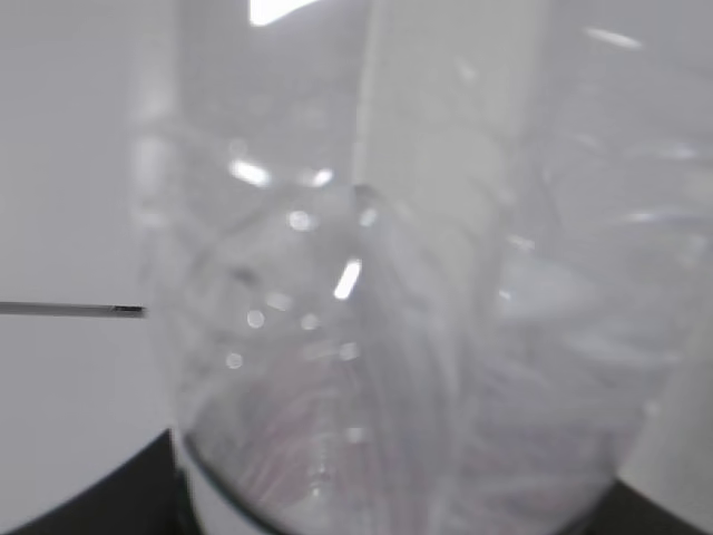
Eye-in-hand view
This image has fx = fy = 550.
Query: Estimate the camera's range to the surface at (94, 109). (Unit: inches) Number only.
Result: 13.6
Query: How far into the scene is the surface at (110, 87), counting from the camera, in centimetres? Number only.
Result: 34.8
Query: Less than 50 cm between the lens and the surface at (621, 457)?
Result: yep
